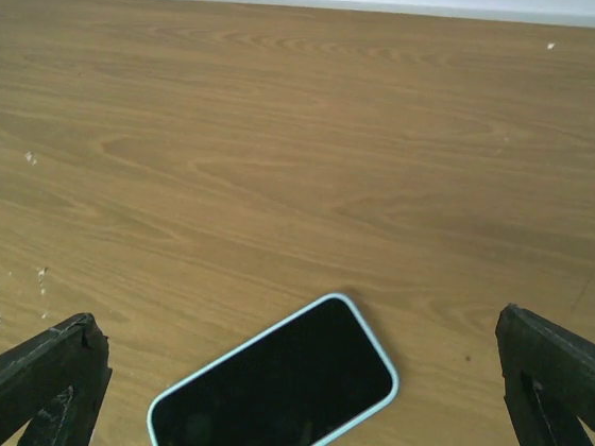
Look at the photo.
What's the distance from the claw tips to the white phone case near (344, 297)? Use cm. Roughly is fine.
approx. 19 centimetres
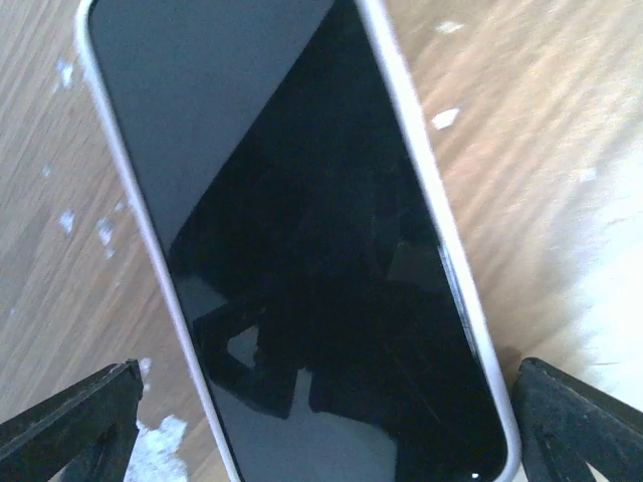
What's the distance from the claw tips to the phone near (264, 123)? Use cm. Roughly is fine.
approx. 7 centimetres
